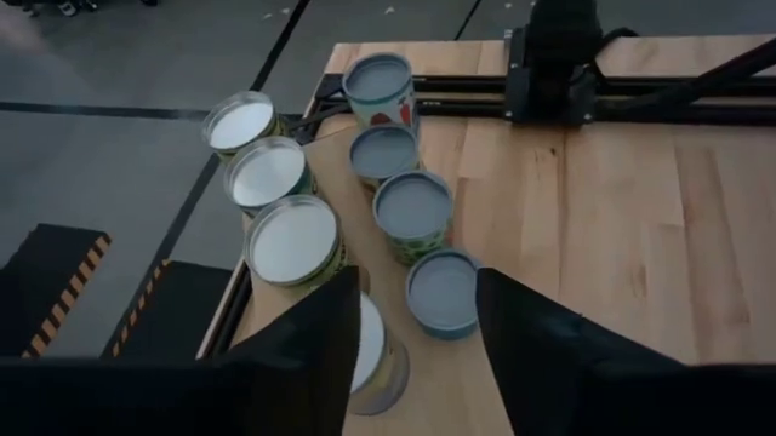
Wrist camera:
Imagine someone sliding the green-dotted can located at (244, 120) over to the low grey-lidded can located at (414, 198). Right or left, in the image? right
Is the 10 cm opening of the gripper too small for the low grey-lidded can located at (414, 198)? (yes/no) No
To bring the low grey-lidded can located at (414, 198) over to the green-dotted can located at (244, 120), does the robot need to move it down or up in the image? up
